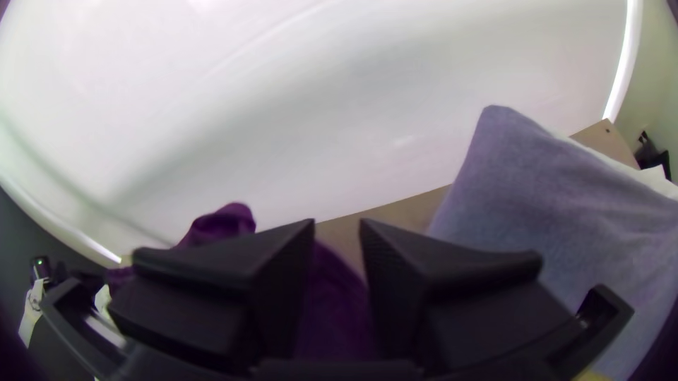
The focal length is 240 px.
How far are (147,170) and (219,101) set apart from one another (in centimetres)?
22.0

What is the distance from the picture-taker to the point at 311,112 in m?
0.279

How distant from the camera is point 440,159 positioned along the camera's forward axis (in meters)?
0.353

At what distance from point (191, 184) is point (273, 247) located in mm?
381

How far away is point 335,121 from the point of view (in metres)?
0.292

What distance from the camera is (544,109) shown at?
11.38 inches

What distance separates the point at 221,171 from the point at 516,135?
36.7cm

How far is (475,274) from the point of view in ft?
0.119

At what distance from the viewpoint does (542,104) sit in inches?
11.14

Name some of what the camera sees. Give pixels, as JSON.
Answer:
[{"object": "shirt", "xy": [336, 310]}]

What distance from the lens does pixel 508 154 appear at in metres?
0.135

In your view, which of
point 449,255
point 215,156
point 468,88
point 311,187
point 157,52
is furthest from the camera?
point 311,187

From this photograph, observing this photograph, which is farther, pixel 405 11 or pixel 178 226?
pixel 178 226

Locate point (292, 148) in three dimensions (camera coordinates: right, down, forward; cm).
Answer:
(-6.3, -1.8, 32.1)

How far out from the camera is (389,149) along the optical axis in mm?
338

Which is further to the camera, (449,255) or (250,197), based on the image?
(250,197)

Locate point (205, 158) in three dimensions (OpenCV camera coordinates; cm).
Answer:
(-19.5, -0.5, 31.7)

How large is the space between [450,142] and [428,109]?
77mm
